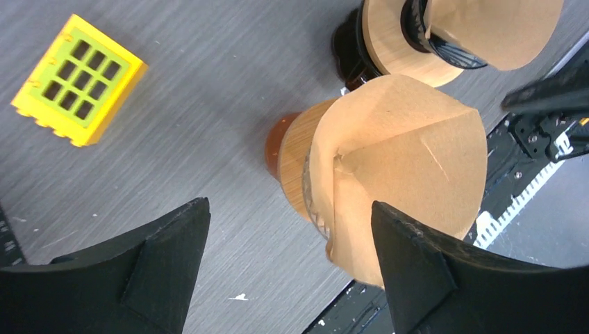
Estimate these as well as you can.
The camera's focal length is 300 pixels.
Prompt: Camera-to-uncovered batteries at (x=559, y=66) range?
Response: I'd need a view that shows the uncovered batteries, and this one doesn't.

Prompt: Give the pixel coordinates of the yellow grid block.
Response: (x=78, y=80)

